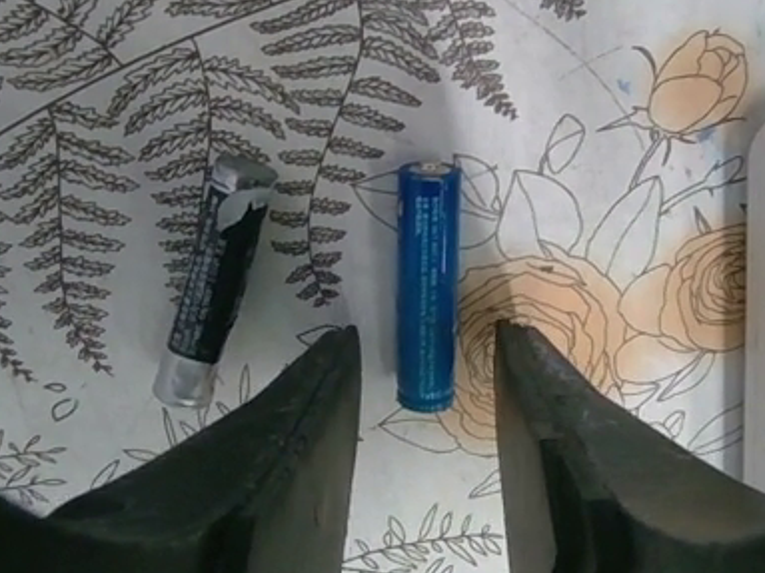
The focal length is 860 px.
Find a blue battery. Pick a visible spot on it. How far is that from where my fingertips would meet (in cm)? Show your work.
Where the fingertips would meet: pixel (428, 345), depth ≈ 14.9 cm
Blue battery: pixel (428, 178), depth ≈ 13.4 cm
Ahead = object depth - fingertip depth = 13.4 - 14.9 = -1.5 cm
Right of the fingertips ≈ 0.0 cm
Down from the fingertips ≈ -2.8 cm
Total distance = √(ahead² + right² + down²) = √((-1.5)² + 0.0² + (-2.8)²) = 3.2 cm
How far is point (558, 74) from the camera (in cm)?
14.1
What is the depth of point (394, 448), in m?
0.16
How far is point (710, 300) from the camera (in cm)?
16.1
